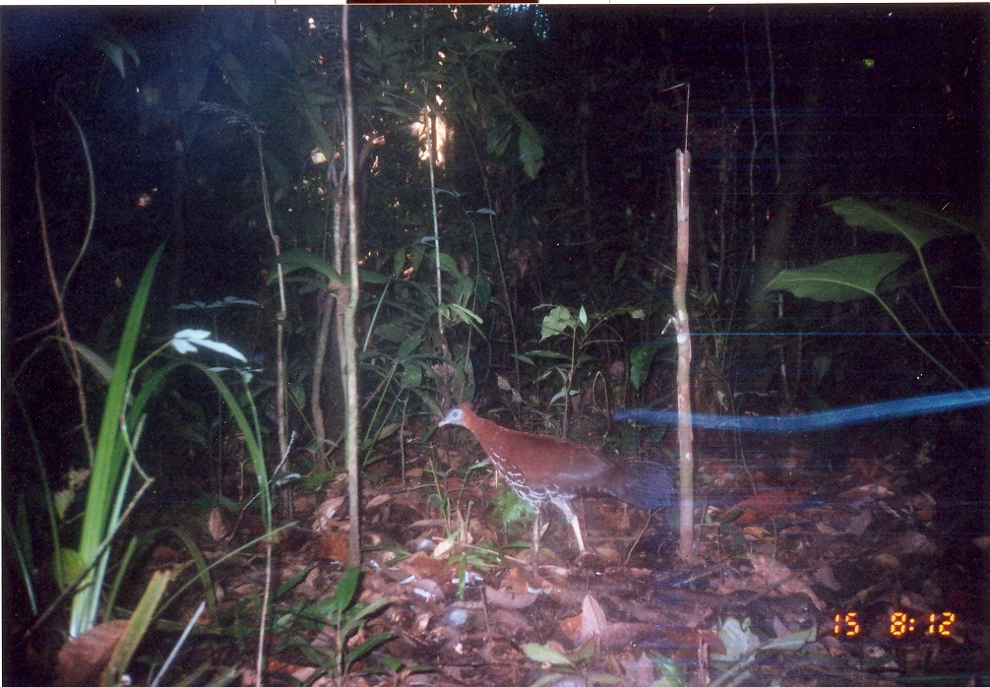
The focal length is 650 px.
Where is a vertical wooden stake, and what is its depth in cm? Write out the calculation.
Position in the image: (683, 360)
Edge pixels: (680, 153), (686, 559)
Apparent size = √((686 − 680)² + (559 − 153)²) = 406 px
Actual size ≈ 91.5 cm
Distance from the camera = focal length × actual size / apparent size = 650 × 91.5 / 406 = 146.5 cm
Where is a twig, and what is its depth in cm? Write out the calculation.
Position in the image: (60, 307)
Edge pixels: (30, 135), (91, 465)
Apparent size = √((91 − 30)² + (465 − 135)²) = 336 px
Actual size ≈ 63.1 cm
Distance from the camera = focal length × actual size / apparent size = 650 × 63.1 / 336 = 122.1 cm
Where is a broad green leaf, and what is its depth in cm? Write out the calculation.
Position in the image: (838, 278)
Edge pixels: (766, 290), (905, 261)
Apparent size = √((905 − 766)² + (290 − 261)²) = 142 px
Actual size ≈ 30.0 cm
Distance from the camera = focal length × actual size / apparent size = 650 × 30.0 / 142 = 137.3 cm
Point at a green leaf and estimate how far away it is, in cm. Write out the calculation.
Position in the image: (108, 461)
Edge pixels: (75, 636), (158, 246)
Apparent size = √((158 − 75)² + (636 − 246)²) = 399 px
Actual size ≈ 74.0 cm
Distance from the camera = focal length × actual size / apparent size = 650 × 74.0 / 399 = 120.6 cm
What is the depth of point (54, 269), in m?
1.232
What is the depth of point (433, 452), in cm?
155.2
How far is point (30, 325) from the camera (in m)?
1.210
